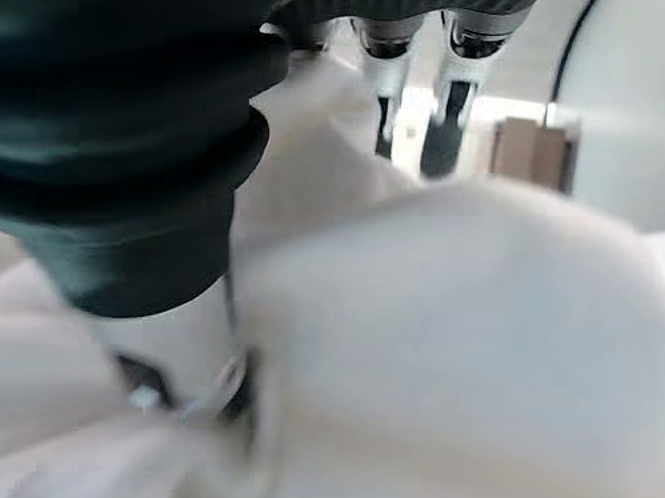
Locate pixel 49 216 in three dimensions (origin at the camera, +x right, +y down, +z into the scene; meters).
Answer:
(-0.043, -0.005, 0.062)

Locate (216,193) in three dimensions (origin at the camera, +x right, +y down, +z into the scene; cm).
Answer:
(-2.0, -1.0, 7.1)

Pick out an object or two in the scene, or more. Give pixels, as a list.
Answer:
- cloth [468, 358]

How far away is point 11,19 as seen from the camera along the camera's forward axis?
43 mm

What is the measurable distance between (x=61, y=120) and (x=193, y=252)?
3.2cm

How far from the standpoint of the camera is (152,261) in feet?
0.248

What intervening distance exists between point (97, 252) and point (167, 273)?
0.012 m

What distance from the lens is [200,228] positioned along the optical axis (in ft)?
0.245

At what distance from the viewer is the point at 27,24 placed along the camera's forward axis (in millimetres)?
44

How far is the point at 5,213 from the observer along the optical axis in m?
0.063

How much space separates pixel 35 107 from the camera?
1.96 inches

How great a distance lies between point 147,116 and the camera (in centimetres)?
5.5

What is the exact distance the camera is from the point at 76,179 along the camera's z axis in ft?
0.198
